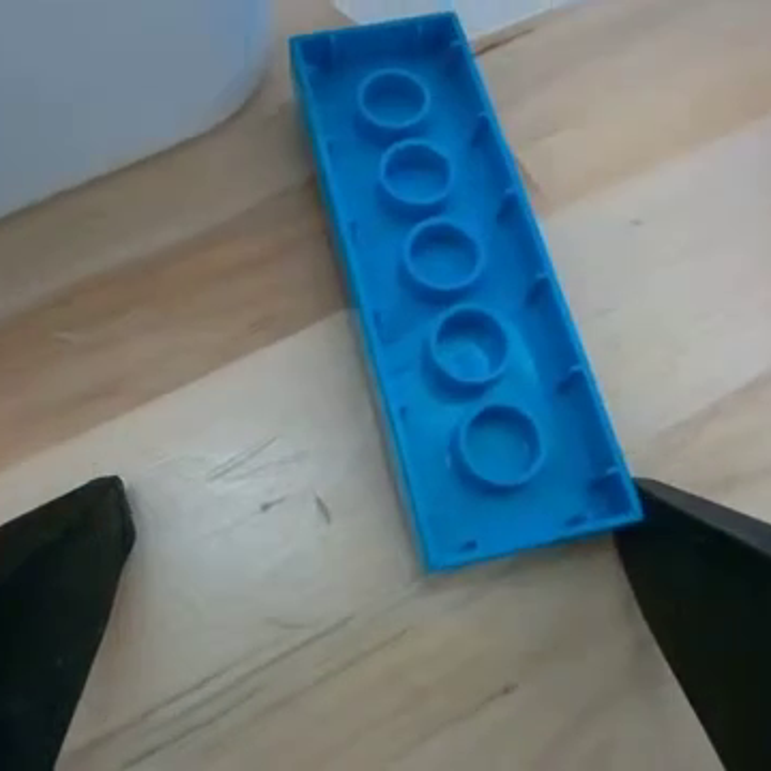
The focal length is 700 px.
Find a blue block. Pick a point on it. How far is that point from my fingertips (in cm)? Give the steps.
Where the fingertips would meet: at (381, 513), depth: about 11.0 cm
Blue block: at (455, 407), depth: about 9.9 cm
Ahead = object depth - fingertip depth = 9.9 - 11.0 = -1.1 cm
Right of the fingertips: about 0.9 cm
Down from the fingertips: about -1.7 cm
Distance = sqrt(ahead^2 + right^2 + down^2) = sqrt((-1.1)^2 + 0.9^2 + (-1.7)^2) = 2.2 cm
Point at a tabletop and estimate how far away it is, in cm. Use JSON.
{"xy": [163, 407], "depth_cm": 10.0}
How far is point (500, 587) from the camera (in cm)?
9.3
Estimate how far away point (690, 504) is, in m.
0.088
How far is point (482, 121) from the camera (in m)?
0.107
